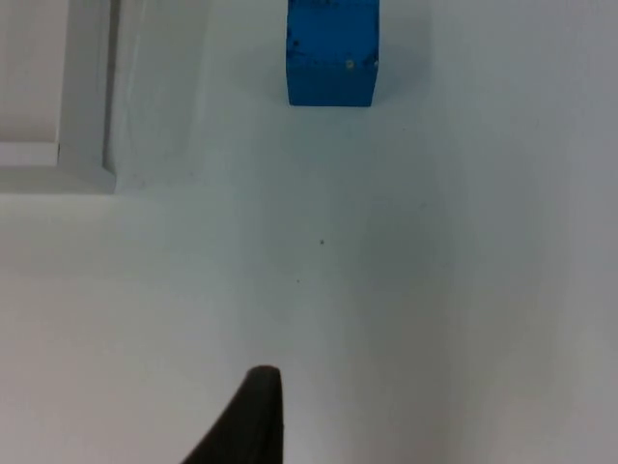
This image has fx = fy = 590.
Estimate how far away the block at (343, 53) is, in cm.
31.7
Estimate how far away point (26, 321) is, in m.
0.34
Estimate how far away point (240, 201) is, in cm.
35.6
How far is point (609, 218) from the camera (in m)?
0.35
